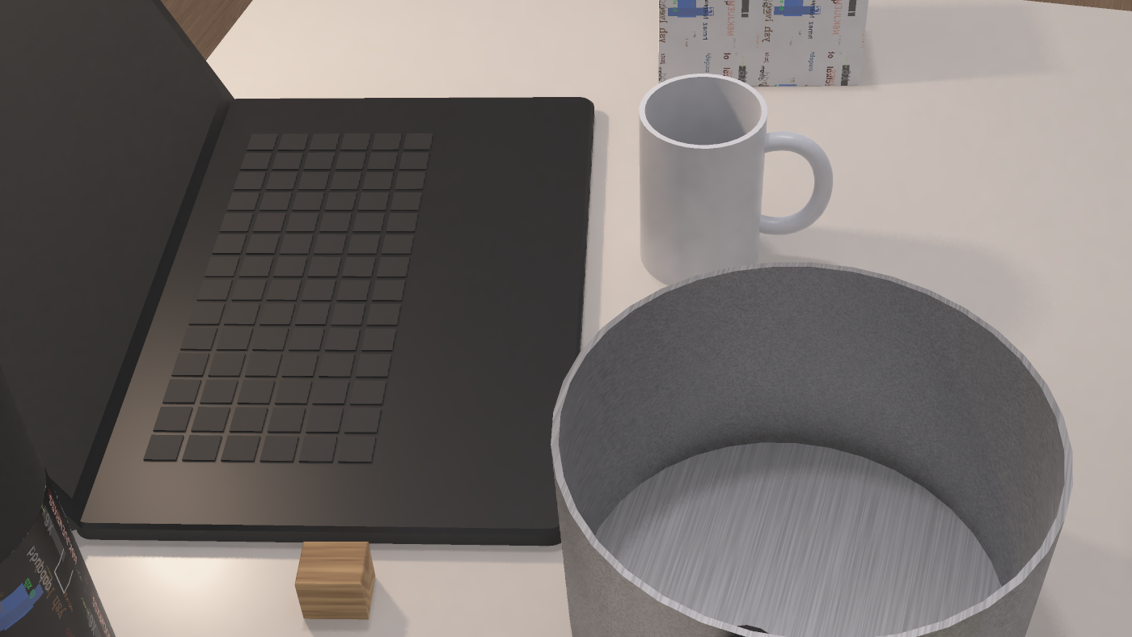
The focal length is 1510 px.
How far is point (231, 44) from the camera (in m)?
1.016
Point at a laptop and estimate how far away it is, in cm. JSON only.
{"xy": [281, 293], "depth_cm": 81.1}
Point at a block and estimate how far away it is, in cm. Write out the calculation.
Location: (335, 580)
Opposite edges: (295, 580), (373, 580)
Apparent size = 373 − 295 = 78 px
True size ≈ 3.4 cm
Distance = focal length × true size / apparent size = 1510 × 3.4 / 78 = 65.8 cm
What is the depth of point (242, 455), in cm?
72.7
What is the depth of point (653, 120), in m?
0.801
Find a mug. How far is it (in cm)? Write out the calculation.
Location: (712, 181)
Opposite edges: (640, 179), (833, 178)
Apparent size = √((833 − 640)² + (179 − 178)²) = 193 px
True size ≈ 10.1 cm
Distance = focal length × true size / apparent size = 1510 × 10.1 / 193 = 79.0 cm
